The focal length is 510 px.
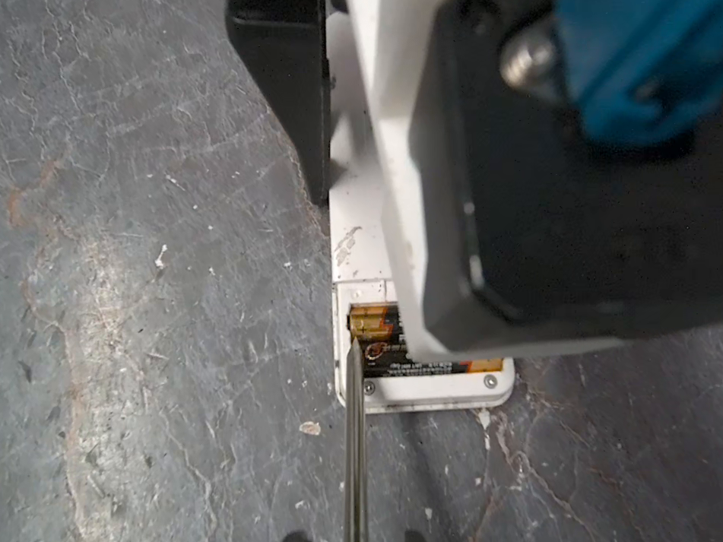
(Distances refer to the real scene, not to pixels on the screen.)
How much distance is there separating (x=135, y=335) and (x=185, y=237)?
0.116 ft

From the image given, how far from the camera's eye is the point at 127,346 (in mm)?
165

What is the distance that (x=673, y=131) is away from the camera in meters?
0.044

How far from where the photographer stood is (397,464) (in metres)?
0.155

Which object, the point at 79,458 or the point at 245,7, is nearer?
the point at 245,7

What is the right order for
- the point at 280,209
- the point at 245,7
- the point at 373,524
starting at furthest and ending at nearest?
1. the point at 280,209
2. the point at 373,524
3. the point at 245,7

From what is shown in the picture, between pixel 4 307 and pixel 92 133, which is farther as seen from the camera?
pixel 92 133

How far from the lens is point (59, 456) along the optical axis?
153 mm

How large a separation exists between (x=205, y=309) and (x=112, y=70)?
0.103 metres

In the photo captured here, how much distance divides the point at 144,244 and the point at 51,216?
35 millimetres

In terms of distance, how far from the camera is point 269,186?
187 millimetres

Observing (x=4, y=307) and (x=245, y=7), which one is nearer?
(x=245, y=7)

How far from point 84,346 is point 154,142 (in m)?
0.074

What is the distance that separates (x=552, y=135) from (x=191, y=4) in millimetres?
213

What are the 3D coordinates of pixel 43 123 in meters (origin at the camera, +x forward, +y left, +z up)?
(0.193, 0.120, 0.052)

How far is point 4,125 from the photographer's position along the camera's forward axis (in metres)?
0.192

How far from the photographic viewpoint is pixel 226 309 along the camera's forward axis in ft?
0.559

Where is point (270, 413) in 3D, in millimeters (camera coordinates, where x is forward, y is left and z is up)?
(159, 29, -42)

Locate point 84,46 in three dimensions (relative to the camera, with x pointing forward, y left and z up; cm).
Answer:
(20.6, 11.2, 8.5)

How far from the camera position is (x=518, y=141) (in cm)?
4.5

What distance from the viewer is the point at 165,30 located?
210 millimetres

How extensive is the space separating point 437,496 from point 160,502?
0.082 m

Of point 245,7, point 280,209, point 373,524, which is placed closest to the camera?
point 245,7
